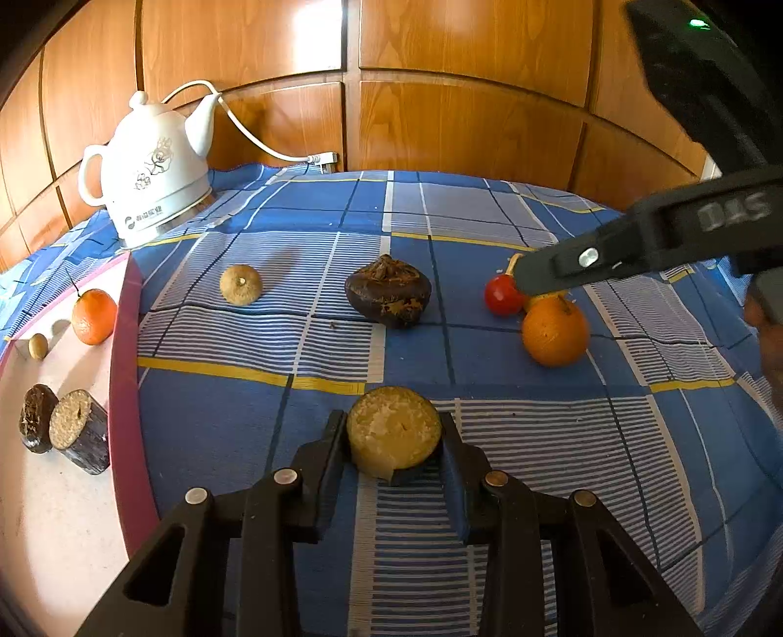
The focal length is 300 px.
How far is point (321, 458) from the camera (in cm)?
8.3
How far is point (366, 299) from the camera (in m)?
0.156
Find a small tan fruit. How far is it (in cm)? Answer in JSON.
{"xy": [240, 281], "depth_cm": 15.9}
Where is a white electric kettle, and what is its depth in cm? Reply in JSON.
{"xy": [175, 180], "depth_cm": 24.2}
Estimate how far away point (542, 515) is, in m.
0.062
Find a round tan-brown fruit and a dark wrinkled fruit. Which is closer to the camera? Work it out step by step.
Round tan-brown fruit: at (392, 425), depth ≈ 10.0 cm
Dark wrinkled fruit: at (387, 290), depth ≈ 15.5 cm
Depths: 10.0 < 15.5
Closer to the camera: round tan-brown fruit
